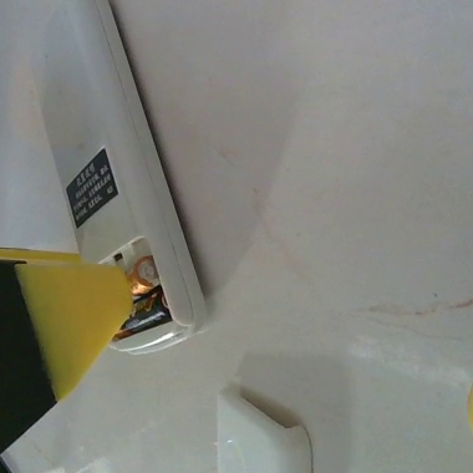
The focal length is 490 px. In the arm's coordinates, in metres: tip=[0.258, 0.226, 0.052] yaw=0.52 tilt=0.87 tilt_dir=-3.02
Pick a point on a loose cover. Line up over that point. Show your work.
Loose cover: pixel (262, 458)
Where the gripper would land: (353, 325)
Offset right in the image ≈ -0.025 m
Offset up in the image ≈ -0.048 m
Image right, in the arm's axes = (cos(yaw), sin(yaw)) = (cos(0.52), sin(0.52)) = (0.868, 0.497)
Image up, in the arm's axes = (-sin(yaw), cos(yaw)) = (-0.497, 0.868)
Move = offset right × image right + offset up × image up = -0.025 × (0.868, 0.497) + (-0.048) × (-0.497, 0.868) = (0.002, -0.054) m
Target = tip + move = (0.258, 0.226) + (0.002, -0.054) = (0.260, 0.172) m
Length of the move = √(0.002² + (-0.054)²) = 0.054 m
Already lined up (within 0.02 m)? 0.054 ≥ 0.02, so no
